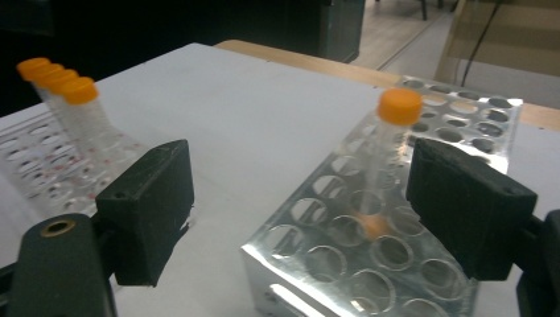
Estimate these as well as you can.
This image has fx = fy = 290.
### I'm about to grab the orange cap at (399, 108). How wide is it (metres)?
0.020 m.

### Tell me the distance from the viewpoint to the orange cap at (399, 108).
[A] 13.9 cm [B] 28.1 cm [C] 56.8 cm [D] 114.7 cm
[A]

